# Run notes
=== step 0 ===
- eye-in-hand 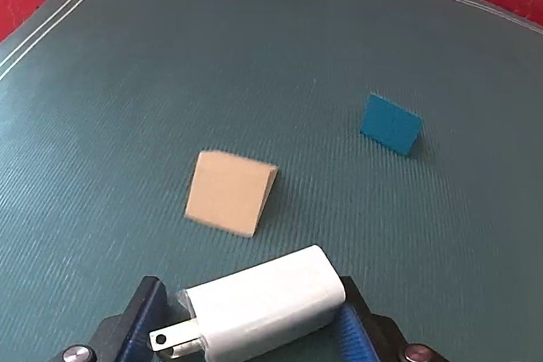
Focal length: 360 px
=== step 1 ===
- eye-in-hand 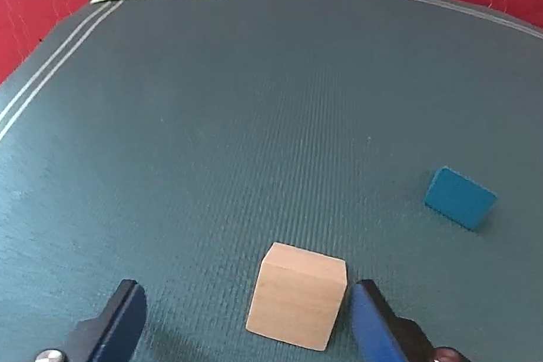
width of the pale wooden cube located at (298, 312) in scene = 29 mm
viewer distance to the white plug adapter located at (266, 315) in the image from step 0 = 90 mm
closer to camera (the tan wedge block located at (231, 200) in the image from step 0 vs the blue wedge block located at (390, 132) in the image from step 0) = The tan wedge block
